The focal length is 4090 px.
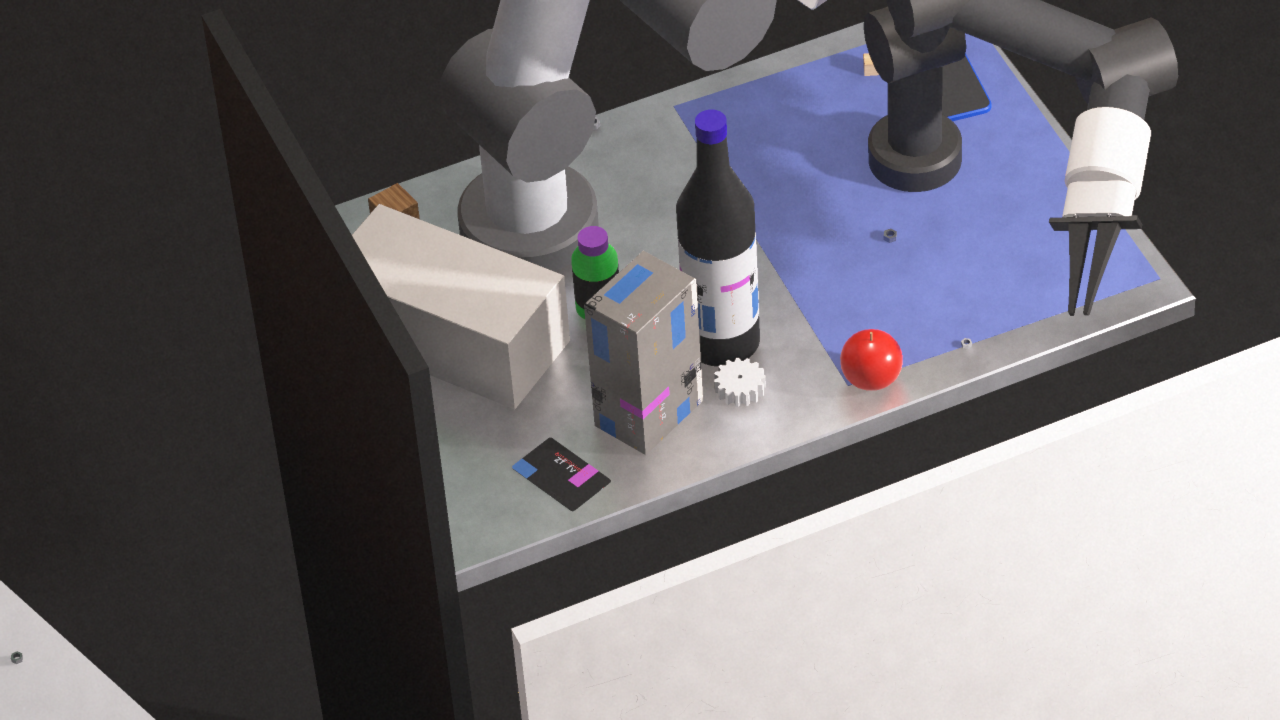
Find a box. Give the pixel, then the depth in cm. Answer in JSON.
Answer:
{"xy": [468, 304], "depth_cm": 400.9}

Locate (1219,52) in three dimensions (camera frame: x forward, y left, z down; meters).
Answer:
(5.598, -0.793, -0.421)

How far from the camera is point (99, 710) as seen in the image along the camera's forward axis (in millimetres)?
3546

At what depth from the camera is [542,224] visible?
4.15 m

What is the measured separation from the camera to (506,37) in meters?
4.01

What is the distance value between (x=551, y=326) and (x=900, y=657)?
1.613 feet

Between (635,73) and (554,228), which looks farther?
(635,73)

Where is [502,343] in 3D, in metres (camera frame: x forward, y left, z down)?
(3.974, 0.134, -0.016)

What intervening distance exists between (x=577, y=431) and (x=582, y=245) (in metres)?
0.19

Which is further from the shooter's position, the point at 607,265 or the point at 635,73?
the point at 635,73

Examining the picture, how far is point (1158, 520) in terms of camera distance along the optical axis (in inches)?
153.46

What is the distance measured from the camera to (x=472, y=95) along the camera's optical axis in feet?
13.29

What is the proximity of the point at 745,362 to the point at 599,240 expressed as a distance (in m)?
0.19

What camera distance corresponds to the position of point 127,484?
5156 millimetres

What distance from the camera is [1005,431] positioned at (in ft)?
16.87

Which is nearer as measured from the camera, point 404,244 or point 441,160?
point 404,244

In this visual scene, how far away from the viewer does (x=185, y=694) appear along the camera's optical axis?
4919 millimetres

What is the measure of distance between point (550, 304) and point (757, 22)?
0.34 m
